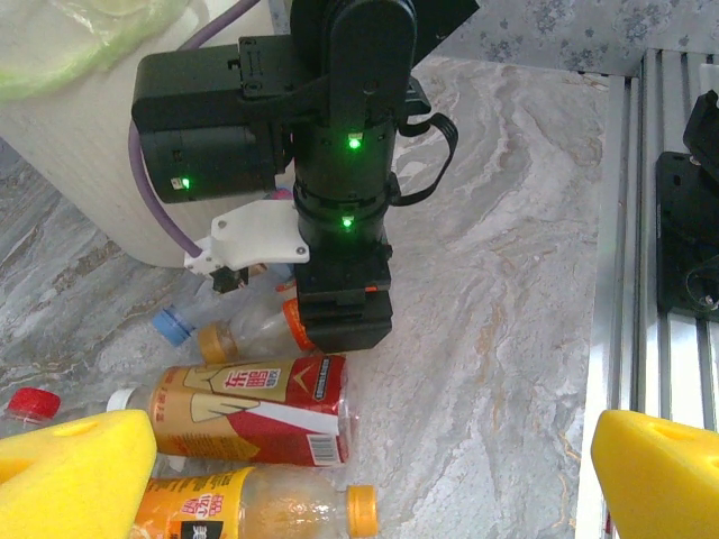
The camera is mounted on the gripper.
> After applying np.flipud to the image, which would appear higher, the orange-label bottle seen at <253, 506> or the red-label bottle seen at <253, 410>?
The orange-label bottle
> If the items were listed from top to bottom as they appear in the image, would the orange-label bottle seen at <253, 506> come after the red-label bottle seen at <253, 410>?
Yes
